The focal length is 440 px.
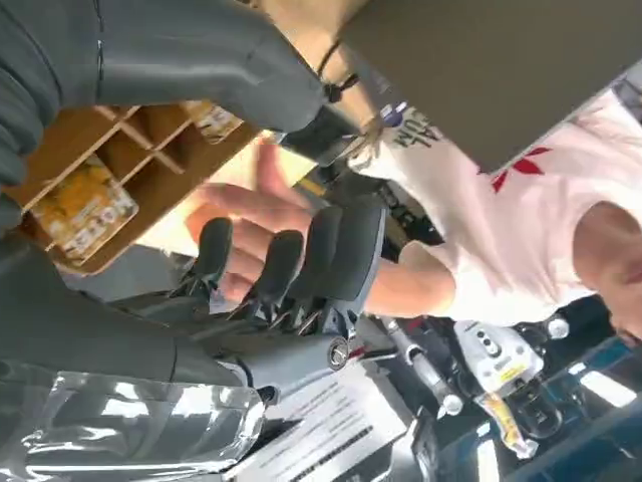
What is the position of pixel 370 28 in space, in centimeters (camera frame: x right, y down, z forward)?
(4.8, -20.5, 41.9)

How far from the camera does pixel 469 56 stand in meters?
0.344

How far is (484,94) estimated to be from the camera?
0.324 metres

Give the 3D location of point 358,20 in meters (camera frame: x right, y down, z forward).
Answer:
(0.037, -0.220, 0.433)

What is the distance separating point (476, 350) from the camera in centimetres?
178.4

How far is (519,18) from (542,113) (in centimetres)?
9.4

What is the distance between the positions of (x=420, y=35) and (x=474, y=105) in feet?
0.335

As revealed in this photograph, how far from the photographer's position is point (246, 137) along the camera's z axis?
275 millimetres

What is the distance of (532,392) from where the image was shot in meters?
1.758

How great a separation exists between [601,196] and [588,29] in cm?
45.1

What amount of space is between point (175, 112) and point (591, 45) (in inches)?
10.97

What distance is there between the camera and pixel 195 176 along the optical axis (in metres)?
0.280

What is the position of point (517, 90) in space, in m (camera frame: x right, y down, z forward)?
(0.139, -0.107, 0.310)

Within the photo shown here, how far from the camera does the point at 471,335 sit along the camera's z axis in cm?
181.4

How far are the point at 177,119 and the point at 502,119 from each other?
22.0cm

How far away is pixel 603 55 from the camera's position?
0.940 ft

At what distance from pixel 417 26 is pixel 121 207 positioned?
0.297 metres

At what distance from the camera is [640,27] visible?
0.921ft
